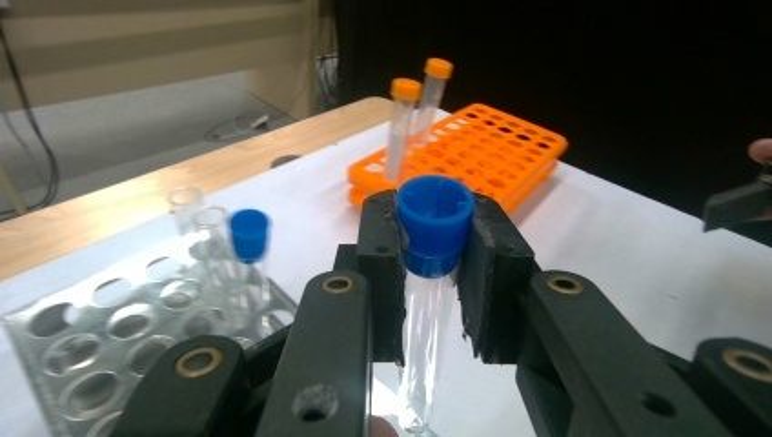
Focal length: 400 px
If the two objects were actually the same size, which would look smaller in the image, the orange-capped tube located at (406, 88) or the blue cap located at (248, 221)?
The orange-capped tube.
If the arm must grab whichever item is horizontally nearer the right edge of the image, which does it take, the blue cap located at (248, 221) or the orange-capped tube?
The orange-capped tube.
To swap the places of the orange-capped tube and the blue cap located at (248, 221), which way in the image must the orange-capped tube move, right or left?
Left.
